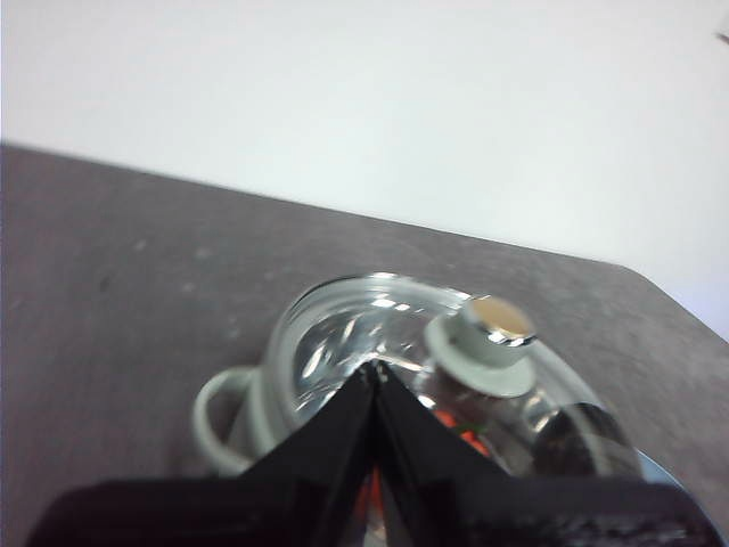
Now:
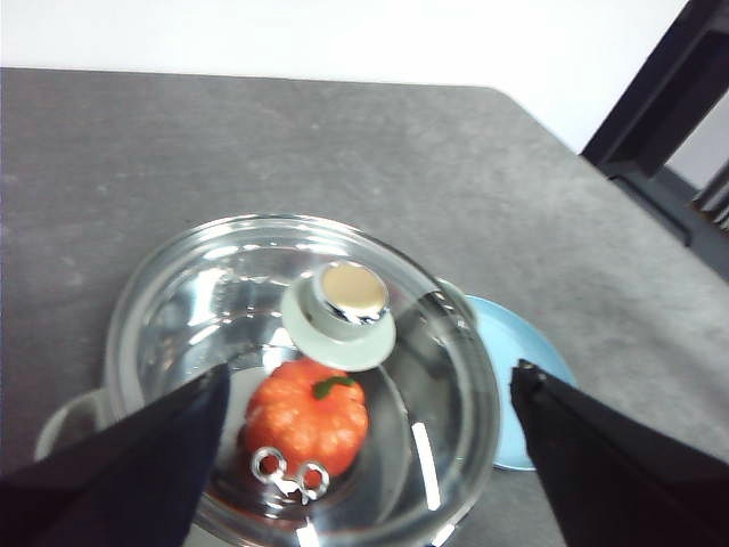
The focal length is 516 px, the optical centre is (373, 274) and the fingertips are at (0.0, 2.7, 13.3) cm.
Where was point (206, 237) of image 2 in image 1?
[365, 287]
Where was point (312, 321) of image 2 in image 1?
[457, 344]
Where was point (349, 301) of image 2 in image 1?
[496, 325]
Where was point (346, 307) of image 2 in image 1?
[492, 328]
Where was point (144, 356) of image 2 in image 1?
[296, 362]
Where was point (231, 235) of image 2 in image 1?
[387, 290]
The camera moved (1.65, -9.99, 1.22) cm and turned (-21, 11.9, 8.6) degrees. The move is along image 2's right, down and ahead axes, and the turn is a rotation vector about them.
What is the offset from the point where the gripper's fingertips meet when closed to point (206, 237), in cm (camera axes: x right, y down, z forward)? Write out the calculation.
In image 1: (365, 287)
Lens distortion: small
Without the rotation = (365, 287) rotated by (21, -11.9, -8.6) degrees = (238, 98)
Shift in y = 98 − 237 = -139 px
Pixels from centre = 98 − 274 = -176 px
Depth = (focal length × move down − pixels from centre × move ahead) / shift = (516 × (-9.99) − (-176) × 1.22) / (-139) = (-5154.84 − (-214.72)) / (-139) = -4940.12 / (-139) = 35.5 cm
Right of the camera = (x − centre x) × depth / focal length = (206 − 373) × 35.5 / 516 = -11.5 cm
Down from the camera = (y − centre y) × depth / focal length = (237 − 274) × 35.5 / 516 = -2.5 cm
Offset = (right, down, depth) − fingertips = (-11.5, -2.5, 35.5) − (0.0, 2.7, 13.3) = (-11.5, -5.2, 22.2) cm
If I closed now, would that point be between the fingertips? no
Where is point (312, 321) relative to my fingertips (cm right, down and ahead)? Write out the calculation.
In image 1: (457, 344)
Lens distortion: small
Without the rotation = (457, 344) rotated by (21, -11.9, -8.6) degrees = (344, 147)
Shift in y = 147 − 321 = -174 px
Pixels from centre = 147 − 274 = -127 px
Depth = (focal length × move down − pixels from centre × move ahead) / shift = (516 × (-9.99) − (-127) × 1.22) / (-174) = (-5154.84 − (-154.94)) / (-174) = -4999.9 / (-174) = 28.7 cm
Right of the camera = (x − centre x) × depth / focal length = (312 − 373) × 28.7 / 516 = -3.4 cm
Down from the camera = (y − centre y) × depth / focal length = (321 − 274) × 28.7 / 516 = 2.6 cm
Offset = (right, down, depth) − fingertips = (-3.4, 2.6, 28.7) − (0.0, 2.7, 13.3) = (-3.4, -0.1, 15.4) cm
If I closed now, would that point be between the fingertips? no
